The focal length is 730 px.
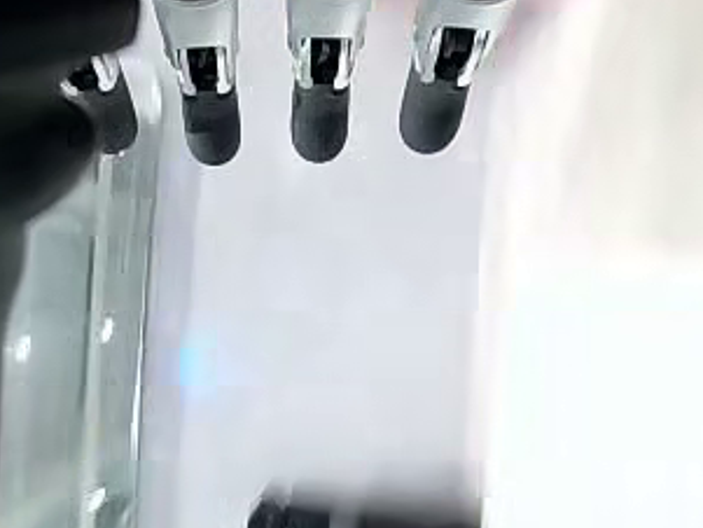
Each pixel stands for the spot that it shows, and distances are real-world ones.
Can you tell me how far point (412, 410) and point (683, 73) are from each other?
0.415 m

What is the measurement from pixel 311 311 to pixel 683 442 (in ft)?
1.359

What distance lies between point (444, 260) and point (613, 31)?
30.5cm

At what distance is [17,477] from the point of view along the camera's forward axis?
0.633 metres

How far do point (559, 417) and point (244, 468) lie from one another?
1.073 feet

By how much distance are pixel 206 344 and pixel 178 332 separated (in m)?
0.028

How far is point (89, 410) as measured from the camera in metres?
0.639

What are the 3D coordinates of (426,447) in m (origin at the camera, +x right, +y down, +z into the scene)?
(0.063, 0.159, 0.643)

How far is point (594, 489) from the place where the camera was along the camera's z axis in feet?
1.147

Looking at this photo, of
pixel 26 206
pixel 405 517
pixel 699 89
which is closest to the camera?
pixel 26 206

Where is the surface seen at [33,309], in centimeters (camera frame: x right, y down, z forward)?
(-28.9, 4.0, 63.7)

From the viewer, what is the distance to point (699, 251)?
0.261 metres

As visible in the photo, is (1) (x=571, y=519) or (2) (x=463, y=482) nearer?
(1) (x=571, y=519)

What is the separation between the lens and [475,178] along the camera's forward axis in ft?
2.129

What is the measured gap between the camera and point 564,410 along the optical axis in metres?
0.407

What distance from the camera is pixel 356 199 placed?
653 millimetres

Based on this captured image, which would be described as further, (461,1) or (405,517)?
(405,517)

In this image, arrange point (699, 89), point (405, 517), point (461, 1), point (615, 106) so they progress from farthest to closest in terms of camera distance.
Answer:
point (405, 517) > point (615, 106) > point (699, 89) > point (461, 1)

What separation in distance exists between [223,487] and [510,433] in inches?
10.47

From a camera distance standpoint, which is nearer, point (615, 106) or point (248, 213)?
point (615, 106)

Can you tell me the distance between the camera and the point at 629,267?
32.5 cm

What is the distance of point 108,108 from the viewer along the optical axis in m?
0.151

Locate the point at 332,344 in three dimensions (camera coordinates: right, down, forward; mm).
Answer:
(-18, 71, 649)
